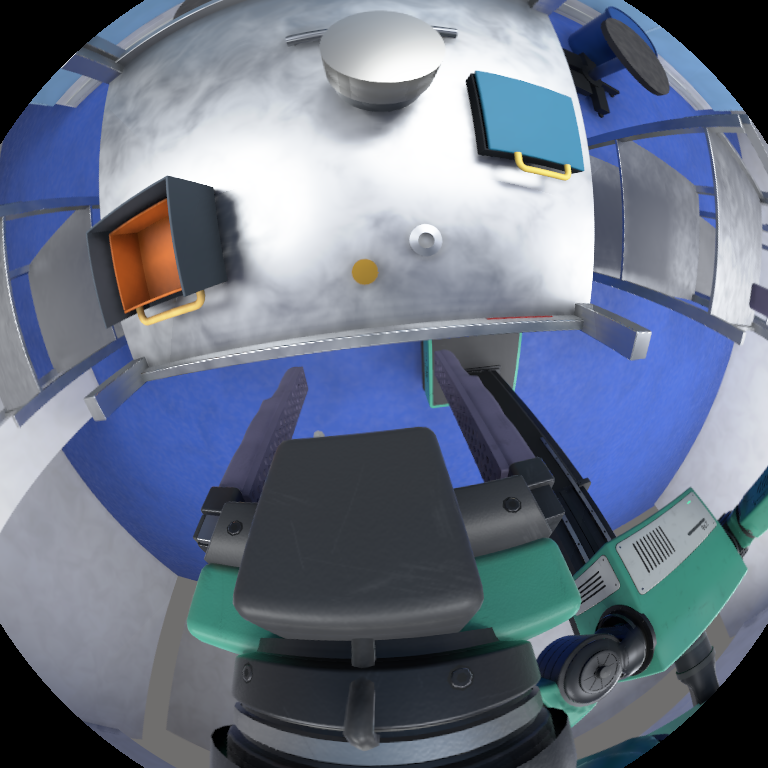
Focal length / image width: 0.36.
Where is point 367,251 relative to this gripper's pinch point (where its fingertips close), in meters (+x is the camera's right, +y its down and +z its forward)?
(-0.009, -0.134, 0.101)

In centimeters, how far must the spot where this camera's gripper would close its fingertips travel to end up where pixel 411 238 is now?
17.6

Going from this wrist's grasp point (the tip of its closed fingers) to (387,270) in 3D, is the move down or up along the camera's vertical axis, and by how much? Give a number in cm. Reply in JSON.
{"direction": "up", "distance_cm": 11.5}

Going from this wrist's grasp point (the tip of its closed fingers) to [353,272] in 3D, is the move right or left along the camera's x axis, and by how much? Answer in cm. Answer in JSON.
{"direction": "left", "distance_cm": 2.3}

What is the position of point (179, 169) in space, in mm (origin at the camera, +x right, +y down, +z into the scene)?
(-247, -259, 189)

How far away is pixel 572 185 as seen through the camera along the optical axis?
0.225 meters

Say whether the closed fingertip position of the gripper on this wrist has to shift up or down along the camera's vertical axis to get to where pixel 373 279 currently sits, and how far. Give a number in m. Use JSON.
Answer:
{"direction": "up", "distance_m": 0.102}

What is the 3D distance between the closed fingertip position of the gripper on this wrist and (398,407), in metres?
1.246

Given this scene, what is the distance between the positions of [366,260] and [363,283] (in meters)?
0.025

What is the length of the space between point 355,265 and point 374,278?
2.4cm

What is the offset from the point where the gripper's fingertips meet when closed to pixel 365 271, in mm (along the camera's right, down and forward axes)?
(-10, -109, 100)

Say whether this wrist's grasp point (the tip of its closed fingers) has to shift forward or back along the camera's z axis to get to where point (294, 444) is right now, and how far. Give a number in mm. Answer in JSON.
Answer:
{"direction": "back", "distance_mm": 119}

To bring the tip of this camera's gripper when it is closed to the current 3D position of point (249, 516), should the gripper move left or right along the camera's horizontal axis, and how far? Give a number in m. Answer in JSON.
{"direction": "left", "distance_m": 0.025}

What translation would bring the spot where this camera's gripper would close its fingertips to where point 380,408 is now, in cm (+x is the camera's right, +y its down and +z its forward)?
(-0.9, 13.5, 123.3)

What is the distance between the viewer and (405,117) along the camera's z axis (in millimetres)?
193

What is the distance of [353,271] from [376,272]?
0.024 metres

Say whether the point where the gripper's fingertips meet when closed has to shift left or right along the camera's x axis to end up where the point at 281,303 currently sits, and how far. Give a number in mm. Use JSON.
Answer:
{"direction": "left", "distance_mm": 109}

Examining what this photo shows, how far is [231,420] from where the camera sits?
1.387m

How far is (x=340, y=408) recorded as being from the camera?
1.387 m

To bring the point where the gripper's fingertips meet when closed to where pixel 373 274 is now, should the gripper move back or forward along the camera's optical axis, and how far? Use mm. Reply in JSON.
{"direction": "forward", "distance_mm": 103}
